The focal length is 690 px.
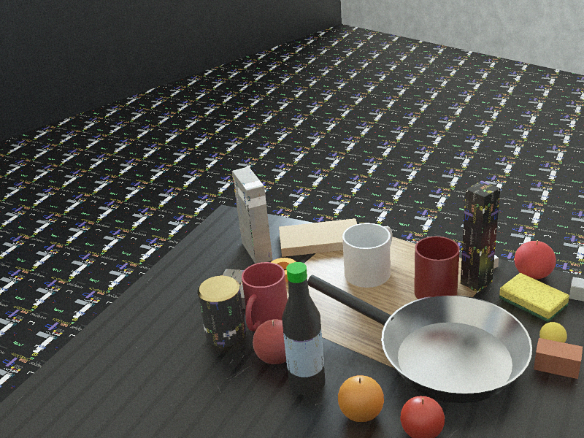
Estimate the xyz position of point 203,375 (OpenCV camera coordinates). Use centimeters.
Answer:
(-15.1, 26.6, 117.2)

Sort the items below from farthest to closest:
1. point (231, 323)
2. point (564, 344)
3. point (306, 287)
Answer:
point (231, 323)
point (564, 344)
point (306, 287)

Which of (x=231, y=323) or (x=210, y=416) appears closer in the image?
(x=210, y=416)

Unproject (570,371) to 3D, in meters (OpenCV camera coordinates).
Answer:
(0.442, 0.242, 1.095)

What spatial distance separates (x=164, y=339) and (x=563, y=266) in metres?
1.872

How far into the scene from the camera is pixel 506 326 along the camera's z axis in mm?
1175

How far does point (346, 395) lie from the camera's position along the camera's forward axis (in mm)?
1032

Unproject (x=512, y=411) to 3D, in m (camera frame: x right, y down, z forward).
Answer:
(0.336, 0.293, 1.051)

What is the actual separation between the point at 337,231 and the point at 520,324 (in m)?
0.466

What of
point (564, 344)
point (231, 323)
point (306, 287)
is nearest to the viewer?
point (306, 287)

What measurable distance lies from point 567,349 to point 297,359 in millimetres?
433

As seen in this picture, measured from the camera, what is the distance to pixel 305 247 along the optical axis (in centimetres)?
145.0

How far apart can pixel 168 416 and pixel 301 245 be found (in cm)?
48.8

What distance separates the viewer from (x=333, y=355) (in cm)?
118.7

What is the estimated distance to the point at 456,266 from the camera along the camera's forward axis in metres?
1.252

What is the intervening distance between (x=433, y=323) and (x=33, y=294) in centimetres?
199.8

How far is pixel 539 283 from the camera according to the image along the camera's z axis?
1273 millimetres

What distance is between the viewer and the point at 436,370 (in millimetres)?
1131

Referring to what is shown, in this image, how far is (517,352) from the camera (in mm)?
1130

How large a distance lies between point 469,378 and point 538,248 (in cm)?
32.4

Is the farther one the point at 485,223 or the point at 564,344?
the point at 485,223

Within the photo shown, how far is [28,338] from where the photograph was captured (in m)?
2.520
